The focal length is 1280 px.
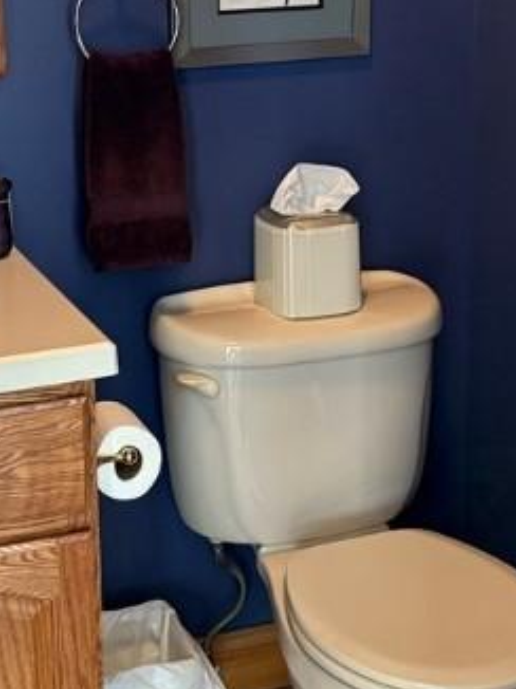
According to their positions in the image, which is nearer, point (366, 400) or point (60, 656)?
point (60, 656)

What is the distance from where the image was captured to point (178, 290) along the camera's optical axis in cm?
212

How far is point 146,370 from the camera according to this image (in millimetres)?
2136

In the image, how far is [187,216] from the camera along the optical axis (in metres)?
1.98

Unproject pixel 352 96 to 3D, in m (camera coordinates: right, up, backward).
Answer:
(0.16, 0.42, -2.16)

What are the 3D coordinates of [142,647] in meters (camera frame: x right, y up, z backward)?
(-0.19, -0.49, -2.16)

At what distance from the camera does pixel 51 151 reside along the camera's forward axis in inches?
77.0

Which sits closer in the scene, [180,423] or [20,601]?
[20,601]

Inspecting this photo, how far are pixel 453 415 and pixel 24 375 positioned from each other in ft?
3.76

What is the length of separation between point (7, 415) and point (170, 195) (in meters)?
0.59

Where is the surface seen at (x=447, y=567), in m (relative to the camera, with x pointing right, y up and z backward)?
(0.27, -0.32, -1.96)

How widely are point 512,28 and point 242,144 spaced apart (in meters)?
0.48

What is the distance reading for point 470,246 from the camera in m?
2.32

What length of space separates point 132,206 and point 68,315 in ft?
1.30

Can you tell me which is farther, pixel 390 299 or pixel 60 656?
pixel 390 299

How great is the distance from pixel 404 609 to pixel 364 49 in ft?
2.92

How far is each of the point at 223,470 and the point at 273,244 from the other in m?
0.36

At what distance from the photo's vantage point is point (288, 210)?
2084 millimetres

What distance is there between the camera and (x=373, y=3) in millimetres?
2116

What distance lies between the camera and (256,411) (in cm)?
198

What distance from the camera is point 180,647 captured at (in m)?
2.14
